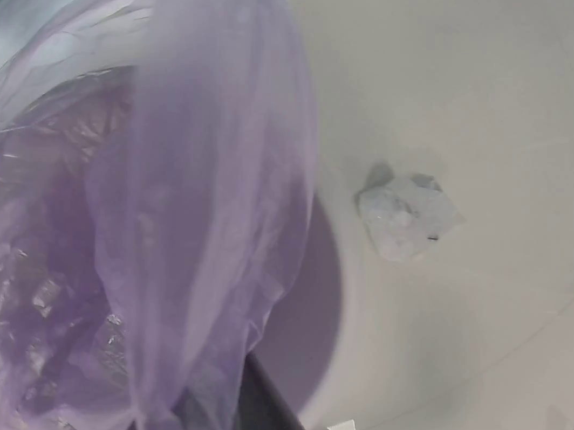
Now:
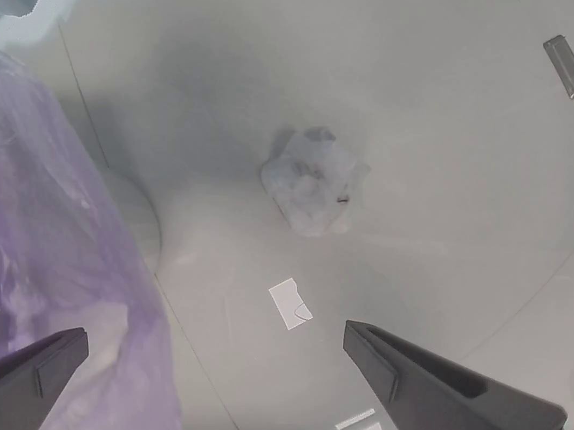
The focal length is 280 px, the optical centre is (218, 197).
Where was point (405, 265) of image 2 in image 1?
[452, 291]
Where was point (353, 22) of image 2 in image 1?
[442, 71]
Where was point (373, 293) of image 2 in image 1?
[425, 312]
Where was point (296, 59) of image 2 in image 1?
[395, 97]
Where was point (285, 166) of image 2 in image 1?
[385, 200]
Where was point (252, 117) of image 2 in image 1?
[353, 145]
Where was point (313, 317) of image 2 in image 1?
[376, 327]
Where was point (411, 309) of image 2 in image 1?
[450, 328]
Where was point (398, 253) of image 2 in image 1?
[449, 281]
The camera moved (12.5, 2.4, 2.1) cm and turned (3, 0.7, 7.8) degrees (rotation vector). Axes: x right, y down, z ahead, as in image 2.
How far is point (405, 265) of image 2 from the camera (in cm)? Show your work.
In image 1: (452, 291)
Lens distortion: too large to triangulate
Estimated depth ~ 29.5 cm
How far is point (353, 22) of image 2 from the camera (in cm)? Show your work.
In image 1: (442, 71)
Lens distortion: too large to triangulate
Estimated depth ~ 33.0 cm
